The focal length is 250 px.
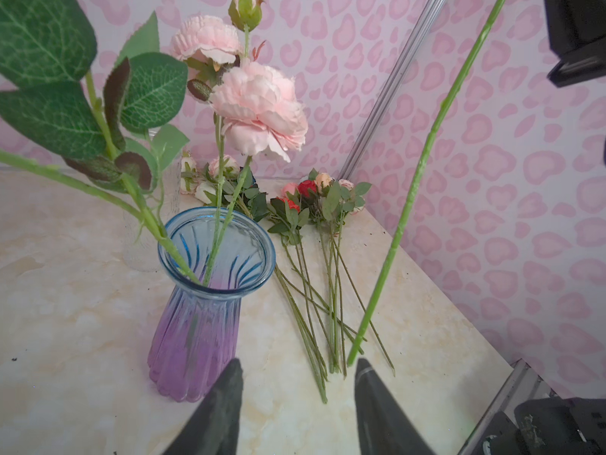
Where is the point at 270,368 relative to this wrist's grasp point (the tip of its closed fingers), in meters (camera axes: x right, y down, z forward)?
(-0.046, 0.150, 0.293)

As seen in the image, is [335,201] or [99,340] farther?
[335,201]

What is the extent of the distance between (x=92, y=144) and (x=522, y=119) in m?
0.825

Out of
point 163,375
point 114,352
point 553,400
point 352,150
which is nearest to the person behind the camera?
point 163,375

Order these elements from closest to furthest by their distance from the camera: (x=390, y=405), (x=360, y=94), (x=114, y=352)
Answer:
(x=390, y=405) < (x=114, y=352) < (x=360, y=94)

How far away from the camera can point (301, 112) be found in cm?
18.9

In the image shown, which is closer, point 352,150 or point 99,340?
point 99,340

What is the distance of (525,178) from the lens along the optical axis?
2.048 ft

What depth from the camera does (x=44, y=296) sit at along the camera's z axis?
33.3 centimetres

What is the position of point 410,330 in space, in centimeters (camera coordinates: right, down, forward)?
(23.4, 21.1, 56.4)

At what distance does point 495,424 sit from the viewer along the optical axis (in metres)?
0.471

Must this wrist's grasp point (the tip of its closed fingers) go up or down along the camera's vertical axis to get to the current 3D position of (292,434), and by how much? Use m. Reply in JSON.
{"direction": "down", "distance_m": 0.207}

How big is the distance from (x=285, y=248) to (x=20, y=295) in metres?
0.423

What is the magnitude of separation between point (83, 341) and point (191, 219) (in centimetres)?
23.7

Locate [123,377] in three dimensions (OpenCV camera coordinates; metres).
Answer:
(-0.222, 0.173, 0.308)

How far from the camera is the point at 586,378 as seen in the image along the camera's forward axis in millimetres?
575

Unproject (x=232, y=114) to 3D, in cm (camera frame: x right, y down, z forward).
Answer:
(-5.1, -7.5, 18.0)

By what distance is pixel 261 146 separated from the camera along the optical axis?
7.41 inches

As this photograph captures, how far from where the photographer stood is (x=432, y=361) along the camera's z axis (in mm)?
528

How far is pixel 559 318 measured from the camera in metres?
0.600

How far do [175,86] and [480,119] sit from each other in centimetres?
79.2

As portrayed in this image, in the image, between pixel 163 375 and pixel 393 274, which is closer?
pixel 163 375

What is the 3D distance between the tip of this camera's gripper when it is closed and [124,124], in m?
0.133

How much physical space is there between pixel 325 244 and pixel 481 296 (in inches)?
18.08

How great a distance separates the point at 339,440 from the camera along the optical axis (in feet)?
1.170

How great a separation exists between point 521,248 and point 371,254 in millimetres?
358

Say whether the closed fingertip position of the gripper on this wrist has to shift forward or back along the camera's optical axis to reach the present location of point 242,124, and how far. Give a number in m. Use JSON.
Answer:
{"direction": "forward", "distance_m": 0.094}
